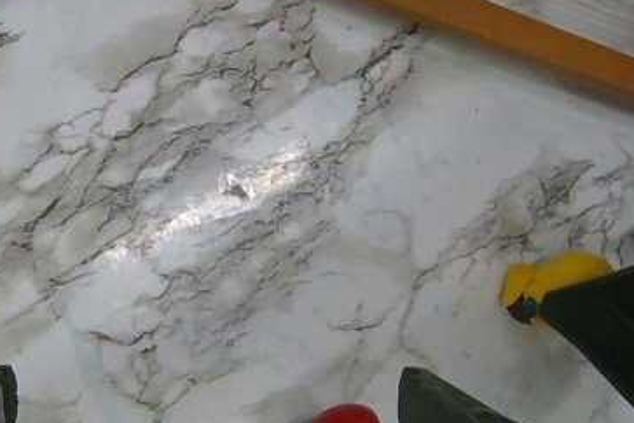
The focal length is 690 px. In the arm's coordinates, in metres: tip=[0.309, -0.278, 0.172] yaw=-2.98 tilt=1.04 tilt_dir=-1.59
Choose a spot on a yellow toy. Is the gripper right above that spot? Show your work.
Yellow toy: pixel (530, 282)
Spot straight below the gripper: (116, 388)
Gap right in the picture ≈ 0.199 m
Gap up in the picture ≈ 0.051 m
Picture right, in the arm's axes = (cos(yaw), sin(yaw)) = (cos(-2.98), sin(-2.98)) = (-0.987, -0.161)
Picture up, in the arm's axes = (-sin(yaw), cos(yaw)) = (0.161, -0.987)
Move = gap right · picture right + gap up · picture up = 0.199 · (-0.987, -0.161) + 0.051 · (0.161, -0.987) = (-0.188, -0.082) m
Goal = tip + move = (0.309, -0.278) + (-0.188, -0.082) = (0.121, -0.360) m
Distance to move = √((-0.188)² + (-0.082)²) = 0.205 m
Lined up (within 0.02 m)? 0.205 ≥ 0.02, so no
